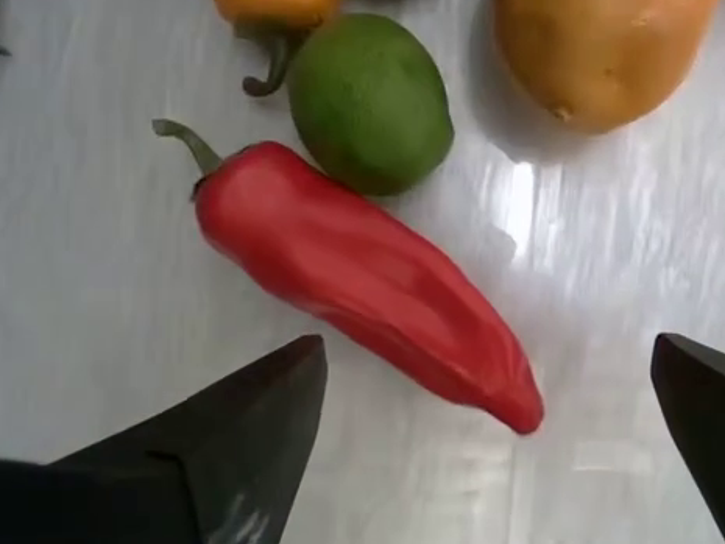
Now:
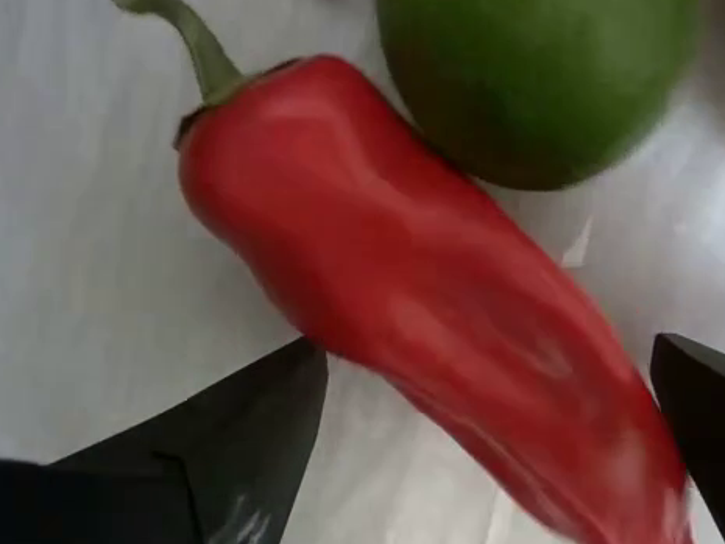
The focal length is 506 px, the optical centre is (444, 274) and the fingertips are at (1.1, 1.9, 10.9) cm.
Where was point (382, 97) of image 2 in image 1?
[301, 158]
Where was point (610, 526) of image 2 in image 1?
[480, 378]
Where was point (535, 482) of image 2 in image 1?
[434, 365]
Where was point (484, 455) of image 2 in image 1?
[401, 360]
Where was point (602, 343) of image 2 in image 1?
[449, 272]
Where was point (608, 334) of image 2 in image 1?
[452, 266]
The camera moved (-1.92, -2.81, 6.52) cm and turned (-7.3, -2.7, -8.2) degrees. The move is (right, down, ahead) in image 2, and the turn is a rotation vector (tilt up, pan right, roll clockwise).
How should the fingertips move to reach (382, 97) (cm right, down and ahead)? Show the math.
Match in image 1: (301, 158)
Lens distortion: small
With the camera's turn undone = (301, 158) rotated by (7.3, 2.7, 8.2) degrees = (344, 71)
Shift in x = 344 - 382 = -38 px
Pixels from centre = 344 - 444 = -100 px
Depth = (focal length × move right - pixels from centre × move ahead) / shift = (506 × (-1.92) - (-100) × 6.52) / (-38) = (-971.52 - (-652)) / (-38) = -319.52 / (-38) = 8.4 cm
Right of the camera = (x - centre x) × depth / focal length = (382 - 444) × 8.4 / 506 = -1.0 cm
Down from the camera = (y - centre y) × depth / focal length = (97 - 274) × 8.4 / 506 = -2.9 cm
Offset = (right, down, depth) - fingertips = (-1.0, -2.9, 8.4) - (1.1, 1.9, 10.9) = (-2.1, -4.8, -2.5) cm
Between the fingers? no
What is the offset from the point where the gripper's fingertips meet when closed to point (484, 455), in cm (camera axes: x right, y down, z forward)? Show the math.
Match in image 1: (401, 360)
Lens distortion: small
With the camera's turn undone = (401, 360) rotated by (7.3, 2.7, 8.2) degrees = (418, 290)
Shift in y = 290 - 455 = -165 px
Pixels from centre = 290 - 274 = 16 px
Depth = (focal length × move down - pixels from centre × move ahead) / shift = (506 × (-2.81) - 16 × 6.52) / (-165) = (-1421.86 - 104.32) / (-165) = -1526.18 / (-165) = 9.2 cm
Right of the camera = (x - centre x) × depth / focal length = (484 - 444) × 9.2 / 506 = 0.7 cm
Down from the camera = (y - centre y) × depth / focal length = (455 - 274) × 9.2 / 506 = 3.3 cm
Offset = (right, down, depth) - fingertips = (0.7, 3.3, 9.2) - (1.1, 1.9, 10.9) = (-0.4, 1.4, -1.7) cm
Between the fingers? yes
